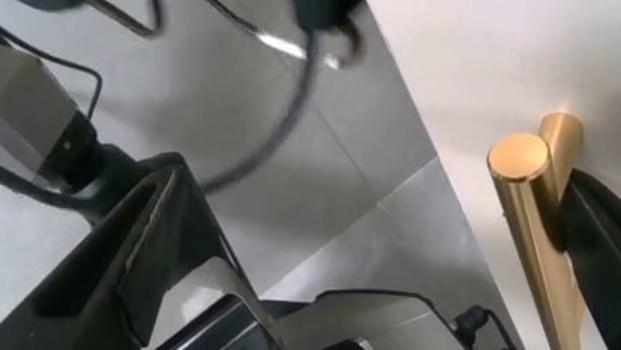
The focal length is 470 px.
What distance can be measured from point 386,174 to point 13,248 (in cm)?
67.6

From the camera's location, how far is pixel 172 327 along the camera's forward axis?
1.474 ft

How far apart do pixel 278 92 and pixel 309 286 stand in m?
0.505

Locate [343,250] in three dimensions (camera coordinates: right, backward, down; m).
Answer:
(0.078, -1.066, 0.174)

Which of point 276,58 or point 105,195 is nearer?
point 105,195

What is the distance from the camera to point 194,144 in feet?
2.545

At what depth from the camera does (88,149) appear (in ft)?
1.518

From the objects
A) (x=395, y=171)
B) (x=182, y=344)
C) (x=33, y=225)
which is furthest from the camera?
(x=395, y=171)

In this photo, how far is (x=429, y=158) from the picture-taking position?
3.304 ft

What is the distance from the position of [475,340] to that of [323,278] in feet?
1.623

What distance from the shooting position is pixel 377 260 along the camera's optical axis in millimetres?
998

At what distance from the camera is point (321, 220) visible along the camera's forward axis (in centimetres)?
99.9

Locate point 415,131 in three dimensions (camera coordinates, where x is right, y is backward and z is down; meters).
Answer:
(0.213, -0.940, -0.088)

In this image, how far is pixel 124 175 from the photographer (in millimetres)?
504

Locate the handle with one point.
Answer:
[538,243]

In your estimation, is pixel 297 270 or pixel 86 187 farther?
pixel 297 270

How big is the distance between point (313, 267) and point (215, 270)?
64.4 cm

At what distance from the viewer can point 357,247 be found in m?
1.044
